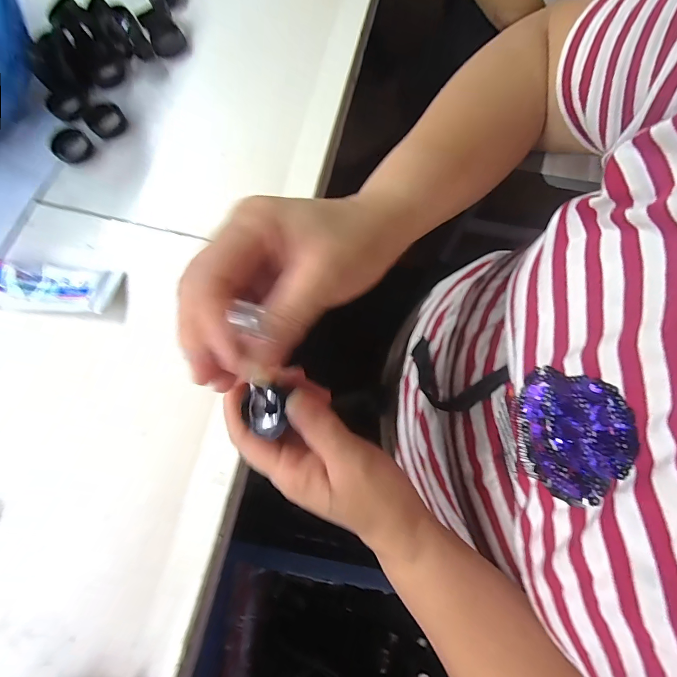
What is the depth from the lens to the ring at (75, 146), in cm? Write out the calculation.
Edge pixels: (50, 146), (94, 146)
Actual size parallel to the image plane ≈ 3.6 cm
Apparent size = 94 - 50 = 44 px
Focal length ≈ 360 px
Distance from the camera = focal length * actual size / apparent size = 360 * 3.6 / 44 = 29.5 cm
